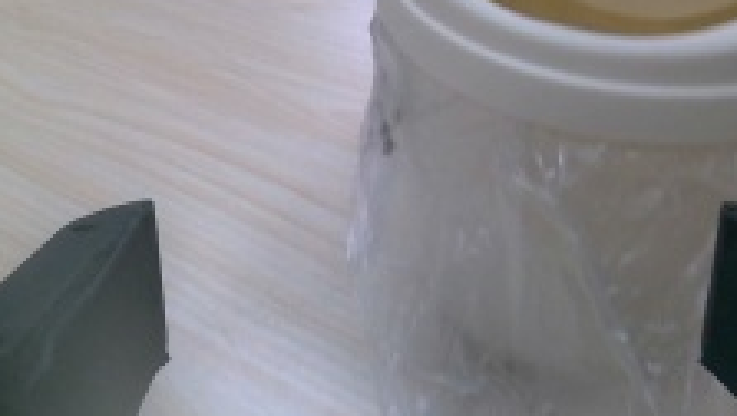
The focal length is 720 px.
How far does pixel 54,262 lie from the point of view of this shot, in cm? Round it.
8 cm

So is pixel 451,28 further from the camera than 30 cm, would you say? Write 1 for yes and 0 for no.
0

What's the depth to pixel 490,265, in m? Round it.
0.20 m

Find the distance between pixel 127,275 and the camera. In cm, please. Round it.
9 cm

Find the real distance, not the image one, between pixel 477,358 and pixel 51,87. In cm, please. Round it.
28 cm

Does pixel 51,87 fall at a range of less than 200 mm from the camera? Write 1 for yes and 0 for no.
0

